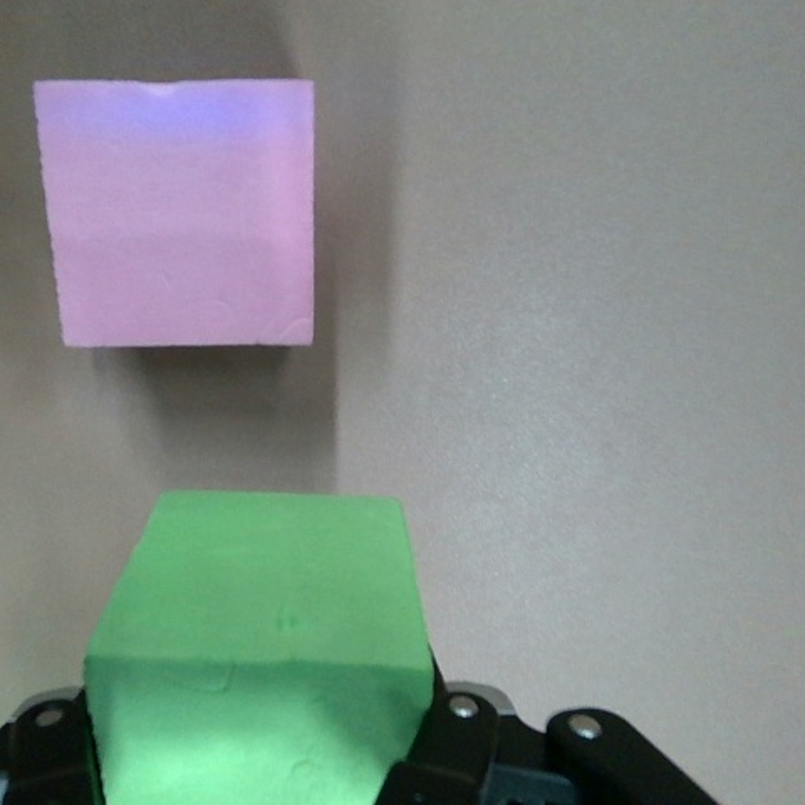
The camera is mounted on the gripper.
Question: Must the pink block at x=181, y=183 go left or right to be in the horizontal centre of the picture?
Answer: right

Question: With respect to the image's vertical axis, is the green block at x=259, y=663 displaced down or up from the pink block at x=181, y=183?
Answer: down

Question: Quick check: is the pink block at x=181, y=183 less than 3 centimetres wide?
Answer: no

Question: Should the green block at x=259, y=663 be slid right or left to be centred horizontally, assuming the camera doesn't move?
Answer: right

